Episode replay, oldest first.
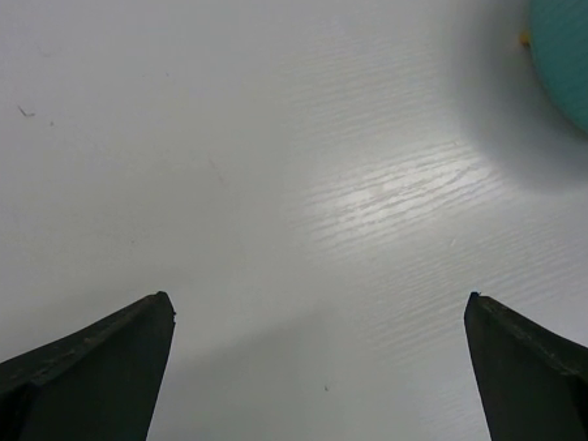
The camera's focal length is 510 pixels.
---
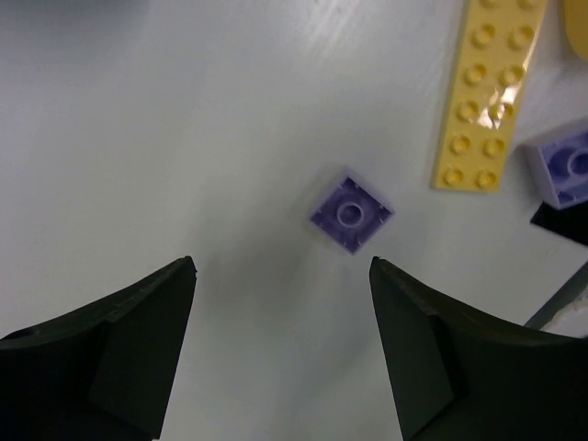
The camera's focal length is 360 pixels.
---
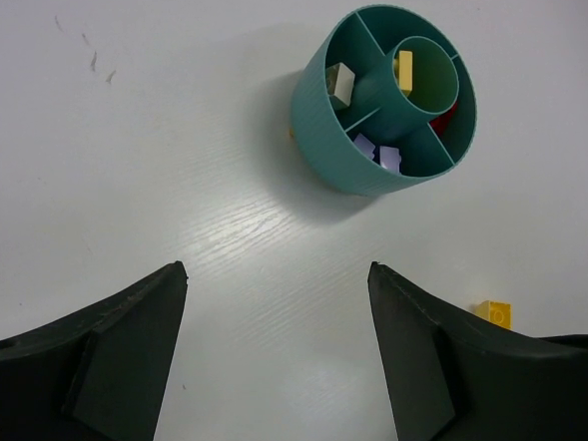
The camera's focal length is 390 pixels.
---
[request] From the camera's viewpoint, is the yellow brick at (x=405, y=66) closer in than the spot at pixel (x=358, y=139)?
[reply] Yes.
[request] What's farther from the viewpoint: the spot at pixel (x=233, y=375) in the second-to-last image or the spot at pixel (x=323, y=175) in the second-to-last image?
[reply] The spot at pixel (x=233, y=375) in the second-to-last image.
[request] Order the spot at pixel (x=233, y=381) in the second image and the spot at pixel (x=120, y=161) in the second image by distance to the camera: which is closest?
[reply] The spot at pixel (x=120, y=161) in the second image.
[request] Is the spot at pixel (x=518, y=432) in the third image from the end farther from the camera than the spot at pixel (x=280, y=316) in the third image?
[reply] No.
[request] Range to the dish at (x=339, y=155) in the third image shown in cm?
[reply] Roughly 30.7cm.
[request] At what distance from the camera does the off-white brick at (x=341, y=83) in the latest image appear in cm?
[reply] Roughly 32.1cm.
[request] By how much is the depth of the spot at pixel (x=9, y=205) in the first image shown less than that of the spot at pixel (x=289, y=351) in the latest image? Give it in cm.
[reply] 5.9cm.
